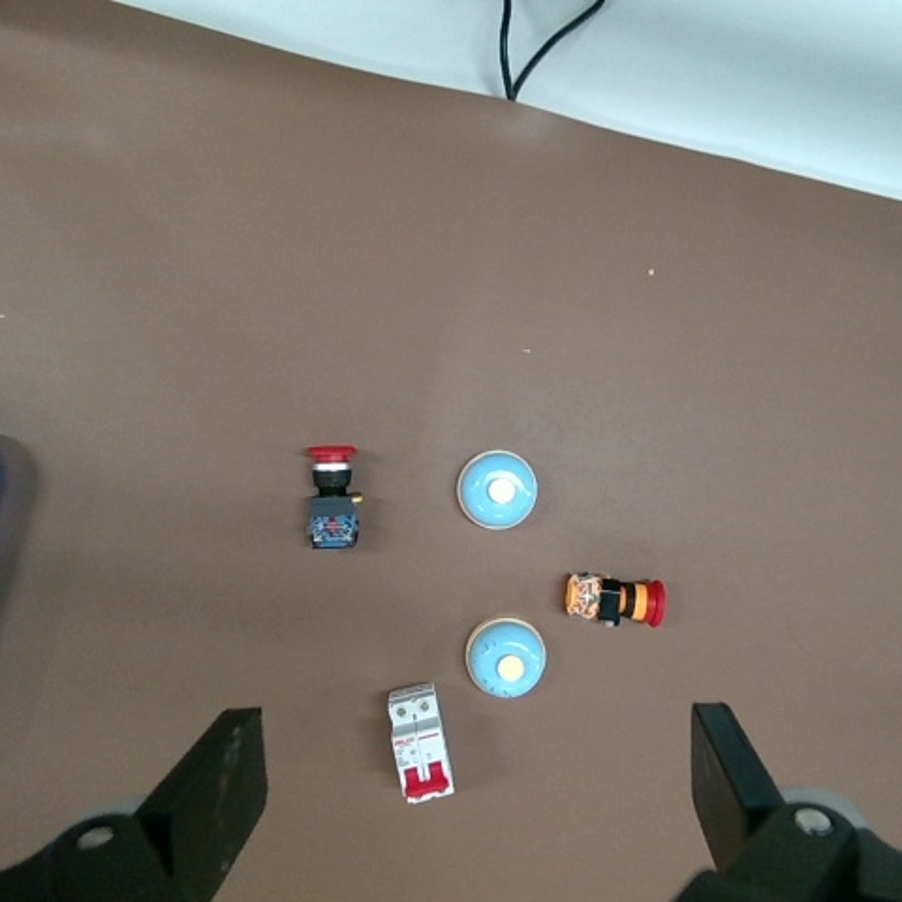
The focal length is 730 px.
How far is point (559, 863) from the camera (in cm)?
59.7
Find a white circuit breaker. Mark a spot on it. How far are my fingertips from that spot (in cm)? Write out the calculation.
Where the fingertips would meet: pixel (476, 718), depth: about 16.4 cm
White circuit breaker: pixel (418, 737), depth: about 52.4 cm
Forward = object depth - fingertip depth = 52.4 - 16.4 = 36.0 cm
Right of the fingertips: about -6.6 cm
Down from the fingertips: about 14.5 cm
Straight-line distance = sqrt(forward^2 + right^2 + down^2) = sqrt(36.0^2 + (-6.6)^2 + 14.5^2) = 39.4 cm
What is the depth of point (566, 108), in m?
0.615
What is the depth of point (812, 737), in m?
0.629
